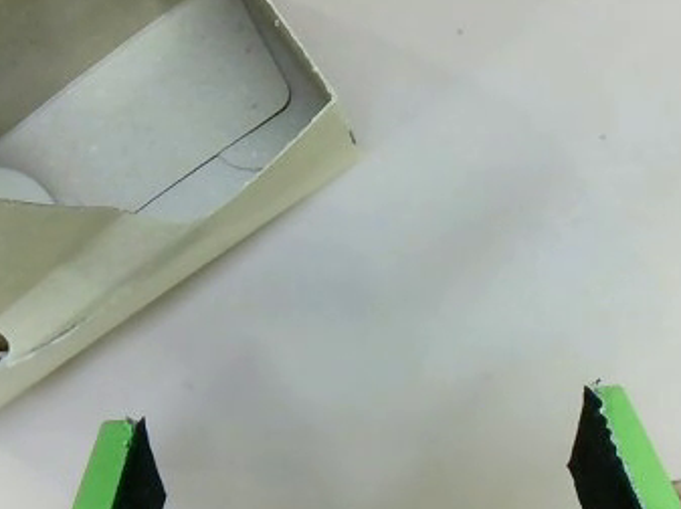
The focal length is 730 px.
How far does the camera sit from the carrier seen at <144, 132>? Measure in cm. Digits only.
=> 25
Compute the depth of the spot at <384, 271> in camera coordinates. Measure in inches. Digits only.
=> 10
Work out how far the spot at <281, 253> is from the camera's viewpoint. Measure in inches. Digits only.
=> 10
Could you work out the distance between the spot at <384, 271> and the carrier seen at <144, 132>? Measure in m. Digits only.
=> 0.10
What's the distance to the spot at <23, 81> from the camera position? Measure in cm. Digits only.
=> 23
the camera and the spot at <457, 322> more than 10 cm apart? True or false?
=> True.
